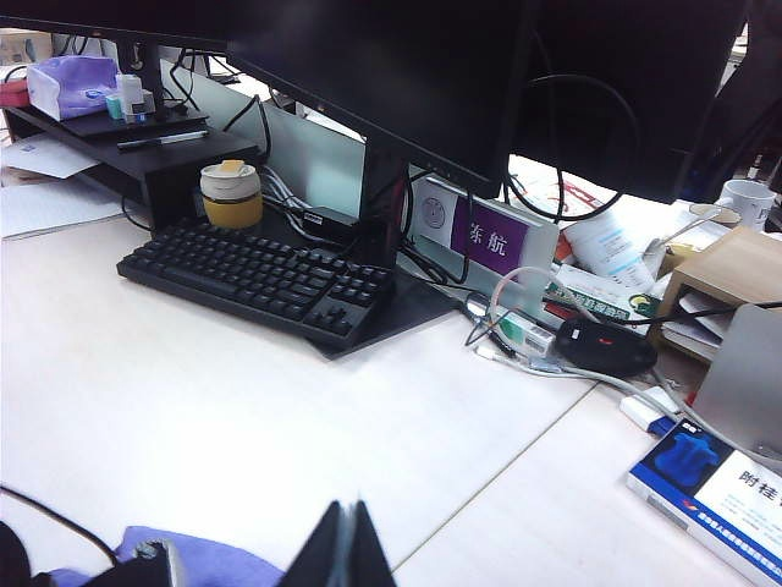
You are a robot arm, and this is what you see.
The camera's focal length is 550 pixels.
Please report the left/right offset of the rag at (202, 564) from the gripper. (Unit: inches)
left: 5.3 in

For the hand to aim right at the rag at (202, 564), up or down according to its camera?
down

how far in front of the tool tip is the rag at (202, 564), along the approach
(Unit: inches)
6.8 in

